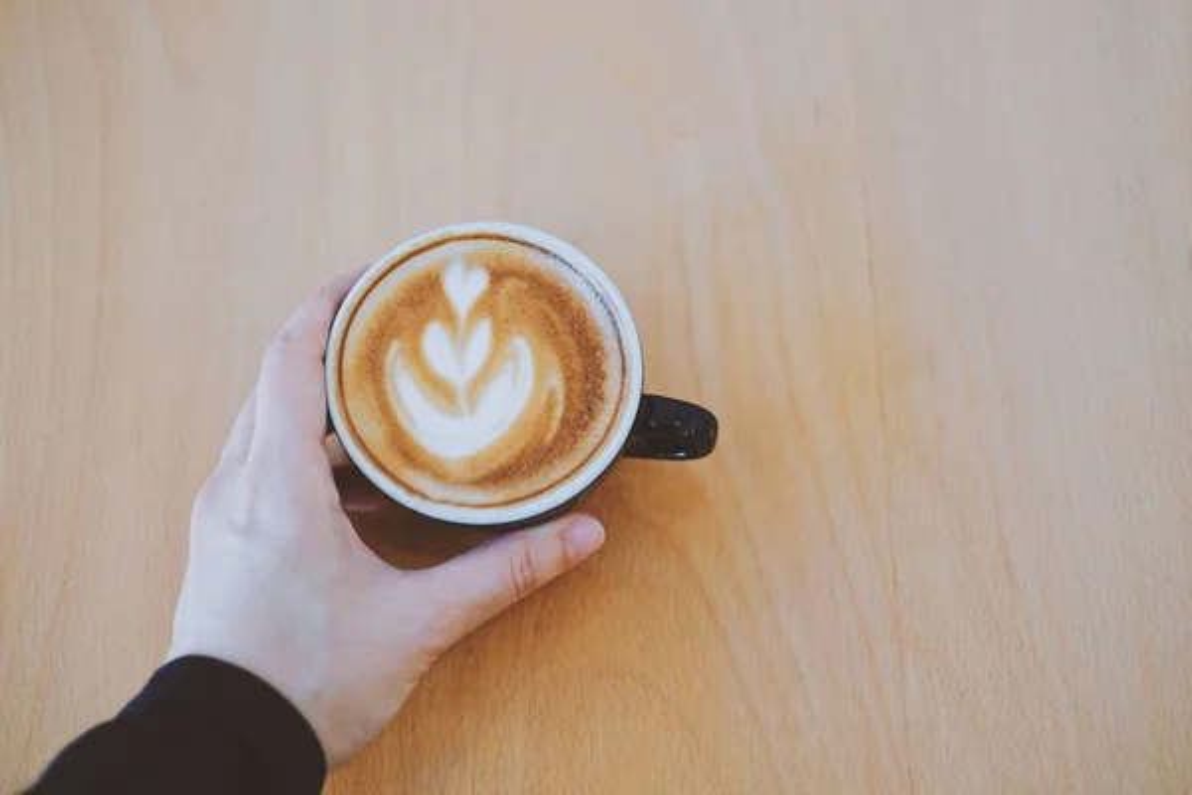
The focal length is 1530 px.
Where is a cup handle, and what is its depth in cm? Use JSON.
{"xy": [672, 430], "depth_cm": 46.5}
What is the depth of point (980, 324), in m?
0.515
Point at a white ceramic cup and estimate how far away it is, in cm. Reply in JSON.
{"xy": [628, 424], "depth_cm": 45.6}
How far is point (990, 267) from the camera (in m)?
0.521
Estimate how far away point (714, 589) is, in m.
0.485
